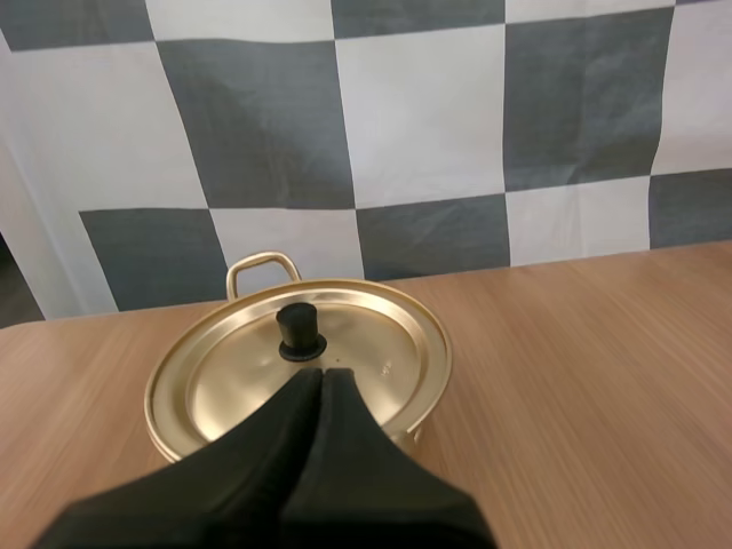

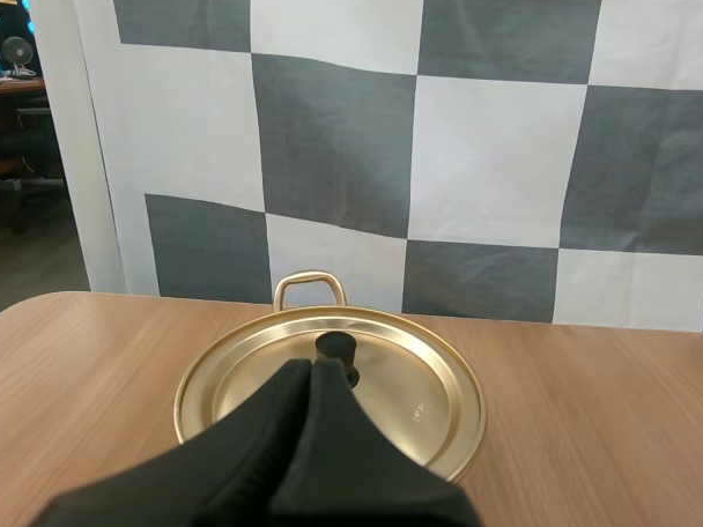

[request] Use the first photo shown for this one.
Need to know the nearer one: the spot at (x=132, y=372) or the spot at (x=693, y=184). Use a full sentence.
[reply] Checking the spot at (x=132, y=372) against the spot at (x=693, y=184), the one with less depth is the spot at (x=132, y=372).
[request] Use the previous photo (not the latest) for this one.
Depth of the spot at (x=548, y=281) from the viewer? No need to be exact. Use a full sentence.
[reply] Measured from the camera, the spot at (x=548, y=281) is 440 millimetres away.
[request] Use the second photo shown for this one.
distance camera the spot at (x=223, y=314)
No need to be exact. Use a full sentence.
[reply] In camera coordinates, the spot at (x=223, y=314) has a depth of 453 millimetres.
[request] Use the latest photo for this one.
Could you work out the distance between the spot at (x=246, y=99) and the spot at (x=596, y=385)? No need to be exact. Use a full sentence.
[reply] The distance of the spot at (x=246, y=99) from the spot at (x=596, y=385) is about 413 millimetres.
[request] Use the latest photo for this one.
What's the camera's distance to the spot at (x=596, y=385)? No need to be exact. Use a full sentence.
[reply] The distance between the lens and the spot at (x=596, y=385) is 371 millimetres.
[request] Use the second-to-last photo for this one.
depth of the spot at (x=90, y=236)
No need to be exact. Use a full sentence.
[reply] The distance from the camera to the spot at (x=90, y=236) is 493 millimetres.
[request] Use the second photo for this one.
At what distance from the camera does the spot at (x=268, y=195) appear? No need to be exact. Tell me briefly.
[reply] The spot at (x=268, y=195) sits 476 millimetres from the camera.
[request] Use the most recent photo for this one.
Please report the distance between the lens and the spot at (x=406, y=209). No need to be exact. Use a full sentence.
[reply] The distance from the camera to the spot at (x=406, y=209) is 449 millimetres.
